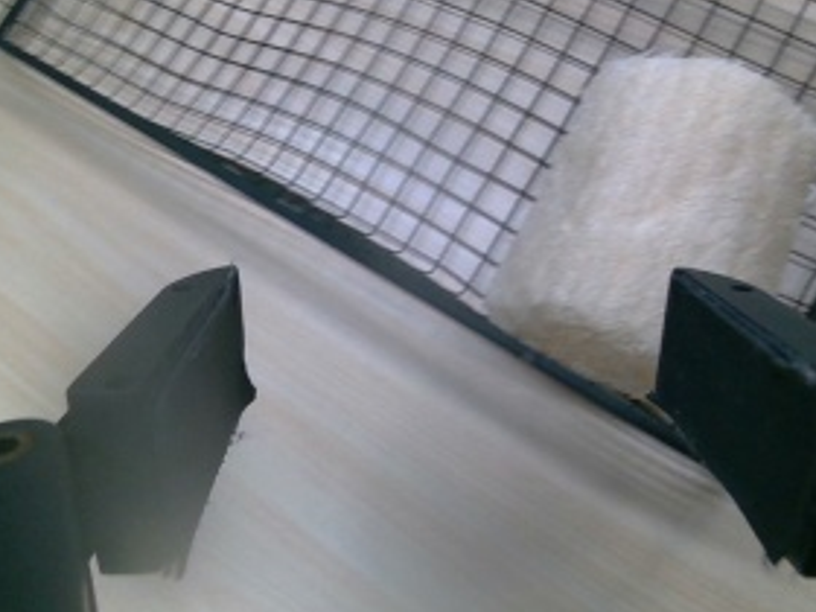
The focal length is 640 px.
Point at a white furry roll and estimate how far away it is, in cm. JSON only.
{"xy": [677, 179], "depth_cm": 14.4}
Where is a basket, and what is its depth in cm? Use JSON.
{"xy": [357, 59], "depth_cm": 25.0}
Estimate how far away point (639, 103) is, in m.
0.154
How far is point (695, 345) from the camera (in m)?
0.089
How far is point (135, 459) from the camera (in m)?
0.067
